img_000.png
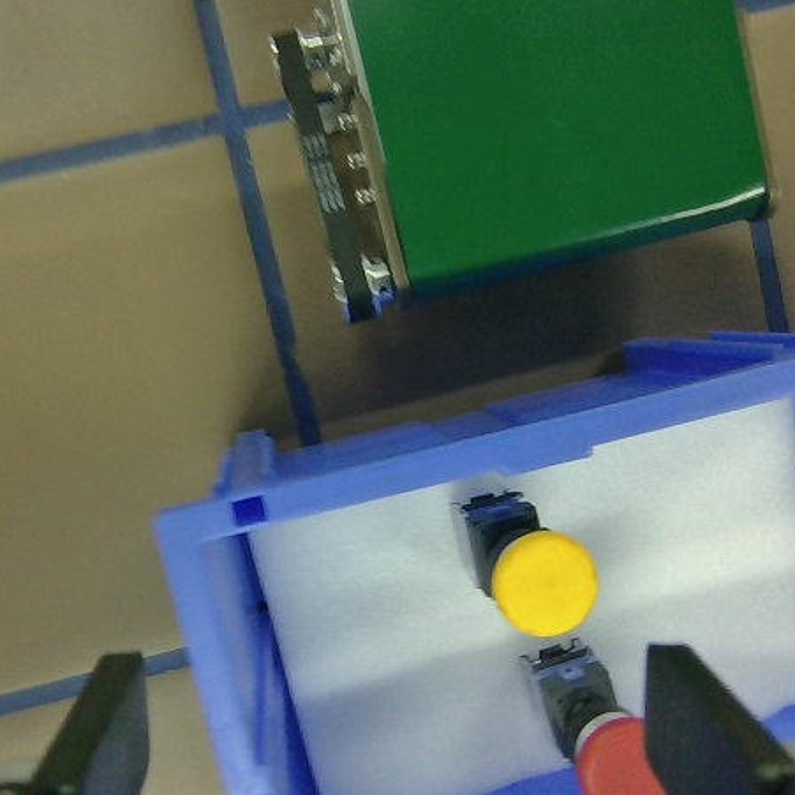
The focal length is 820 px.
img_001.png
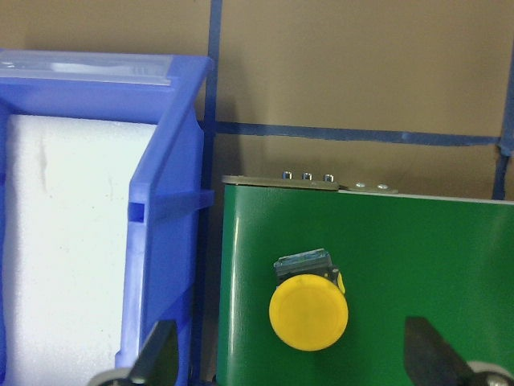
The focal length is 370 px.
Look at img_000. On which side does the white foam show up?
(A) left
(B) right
(B) right
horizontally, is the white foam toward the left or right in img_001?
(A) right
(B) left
(B) left
